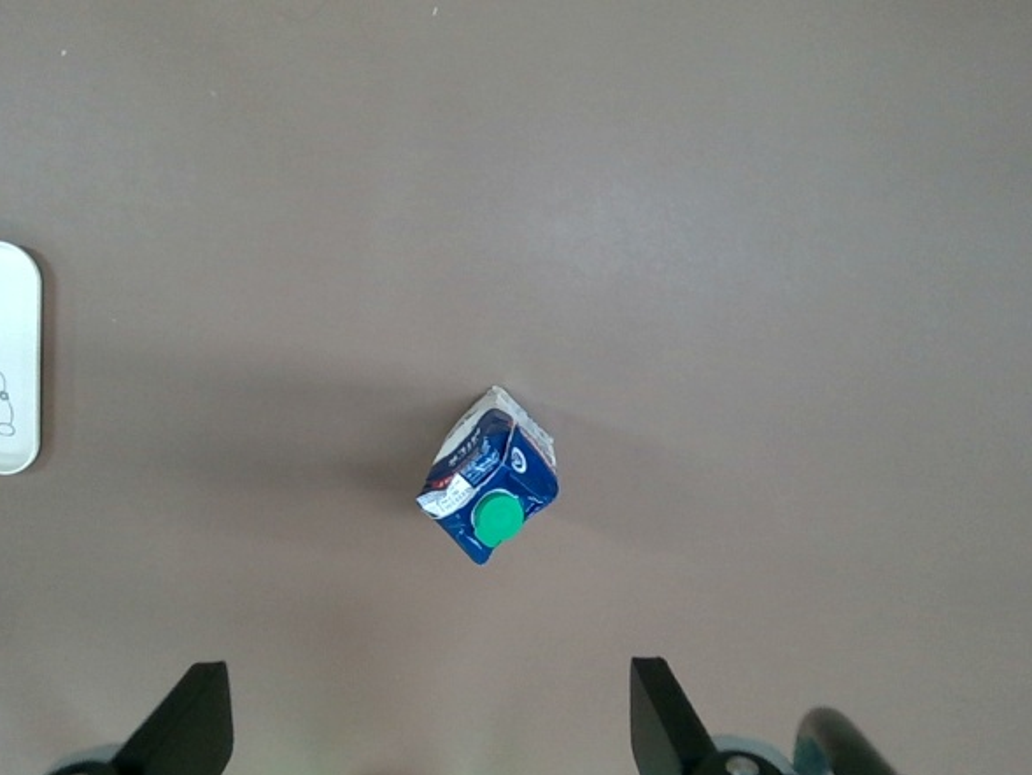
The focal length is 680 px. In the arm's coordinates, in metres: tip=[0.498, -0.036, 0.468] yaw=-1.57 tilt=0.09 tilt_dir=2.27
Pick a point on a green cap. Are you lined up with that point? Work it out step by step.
Green cap: at (496, 516)
Where the gripper would land: (487, 428)
Gap right in the image ≈ 0.008 m
Gap up in the image ≈ -0.047 m
Image right, in the arm's axes = (cos(yaw), sin(yaw)) = (cos(-1.57), sin(-1.57)) = (0.001, -1.000)
Image up, in the arm's axes = (-sin(yaw), cos(yaw)) = (1.000, 0.001)
Move = gap right × image right + gap up × image up = 0.008 × (0.001, -1.000) + (-0.047) × (1.000, 0.001) = (-0.047, -0.008) m
New position = tip + move = (0.498, -0.036) + (-0.047, -0.008) = (0.451, -0.044) m
Distance to move = √((-0.047)² + (-0.008)²) = 0.048 m
Lined up (within 0.02 m)? 0.048 ≥ 0.02, so no
